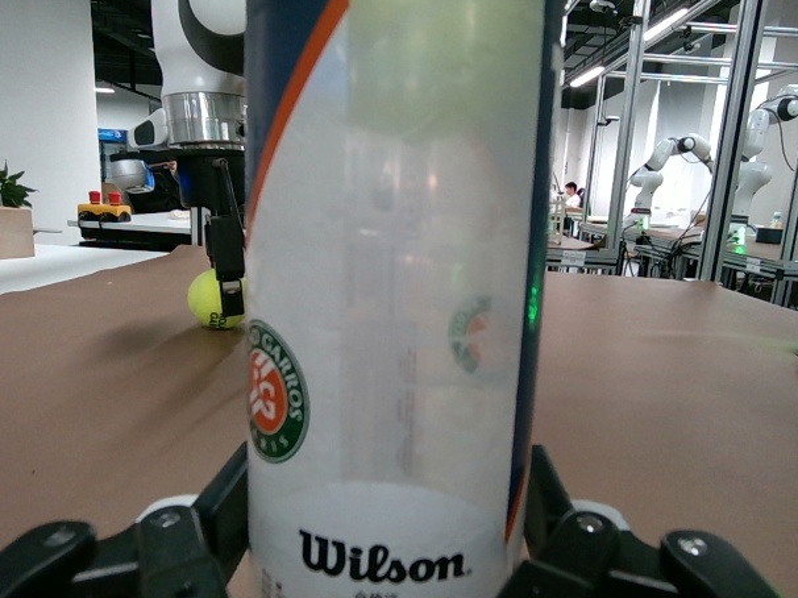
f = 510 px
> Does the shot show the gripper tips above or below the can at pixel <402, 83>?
below
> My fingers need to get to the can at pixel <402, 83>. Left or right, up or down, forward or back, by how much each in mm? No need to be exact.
right: 6, up: 103 and back: 69
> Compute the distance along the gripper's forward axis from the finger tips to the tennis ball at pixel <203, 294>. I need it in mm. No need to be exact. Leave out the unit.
386
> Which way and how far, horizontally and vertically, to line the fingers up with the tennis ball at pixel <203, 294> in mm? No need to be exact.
left: 230 and up: 21
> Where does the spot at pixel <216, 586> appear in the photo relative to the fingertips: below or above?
below
